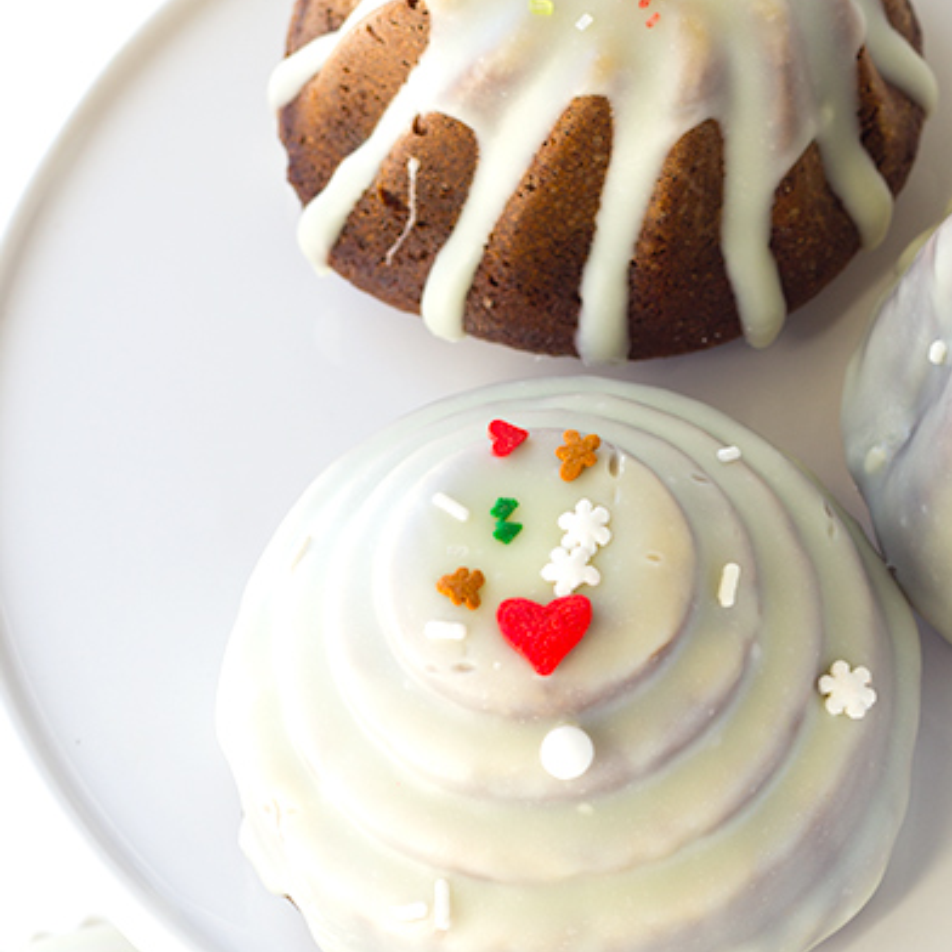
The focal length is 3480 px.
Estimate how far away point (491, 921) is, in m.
0.450
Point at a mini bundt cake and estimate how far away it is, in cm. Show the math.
Pixel: (571, 710)
Endpoints: (222, 700), (916, 720)
Size in the image = sqrt((916 - 222)^2 + (720 - 700)^2) = 694 px
Actual size: about 9.0 cm
Distance = focal length * actual size / size in the image = 3480 * 9.0 / 694 = 45.1 cm
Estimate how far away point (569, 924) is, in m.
0.451
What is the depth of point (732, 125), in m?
0.475
